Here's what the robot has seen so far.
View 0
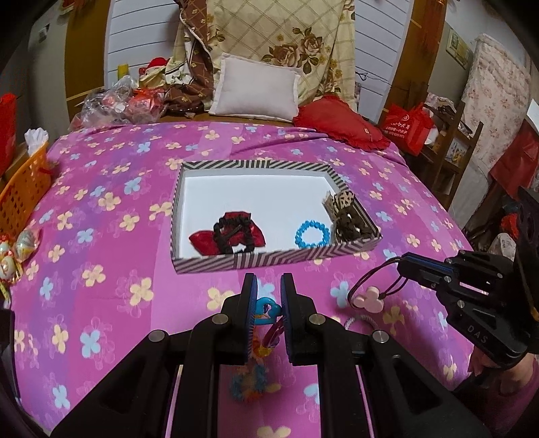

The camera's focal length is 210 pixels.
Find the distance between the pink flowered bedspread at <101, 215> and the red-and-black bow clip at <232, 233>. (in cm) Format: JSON {"answer_cm": 25.5}
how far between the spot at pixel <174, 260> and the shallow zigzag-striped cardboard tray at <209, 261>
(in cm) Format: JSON {"answer_cm": 4.2}
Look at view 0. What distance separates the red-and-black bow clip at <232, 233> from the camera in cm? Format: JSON {"answer_cm": 28.8}
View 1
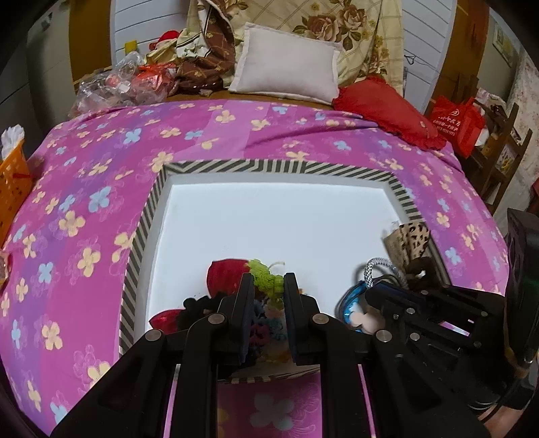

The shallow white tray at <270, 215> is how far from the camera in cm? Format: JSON {"answer_cm": 23.8}
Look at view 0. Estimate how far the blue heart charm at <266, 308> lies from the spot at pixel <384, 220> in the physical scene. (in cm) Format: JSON {"answer_cm": 39.4}
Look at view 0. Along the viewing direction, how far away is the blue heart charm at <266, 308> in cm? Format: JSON {"answer_cm": 12.3}
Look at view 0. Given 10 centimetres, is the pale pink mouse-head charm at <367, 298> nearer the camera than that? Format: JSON {"answer": false}
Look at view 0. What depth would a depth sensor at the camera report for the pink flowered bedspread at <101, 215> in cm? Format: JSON {"answer_cm": 28.4}
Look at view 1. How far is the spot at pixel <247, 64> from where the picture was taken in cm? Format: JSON {"answer_cm": 58.8}
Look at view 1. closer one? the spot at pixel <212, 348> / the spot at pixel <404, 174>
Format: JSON {"answer": "spot at pixel <212, 348>"}
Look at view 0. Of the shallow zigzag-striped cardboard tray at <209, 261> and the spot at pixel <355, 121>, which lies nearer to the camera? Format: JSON {"answer": "shallow zigzag-striped cardboard tray at <209, 261>"}
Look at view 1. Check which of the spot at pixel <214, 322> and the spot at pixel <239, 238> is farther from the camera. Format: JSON {"answer": "spot at pixel <239, 238>"}
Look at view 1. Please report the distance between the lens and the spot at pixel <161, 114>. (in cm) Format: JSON {"answer_cm": 40.4}
